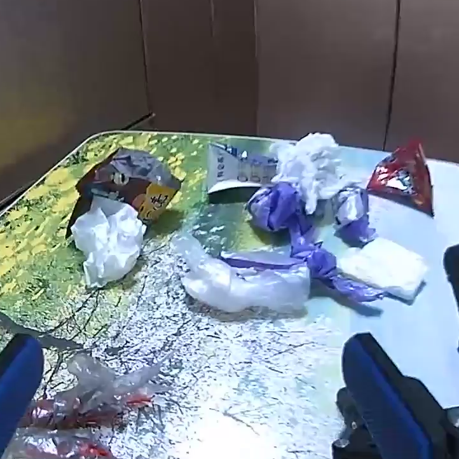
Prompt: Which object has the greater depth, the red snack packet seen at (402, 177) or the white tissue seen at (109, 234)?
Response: The red snack packet

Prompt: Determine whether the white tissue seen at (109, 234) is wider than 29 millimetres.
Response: Yep

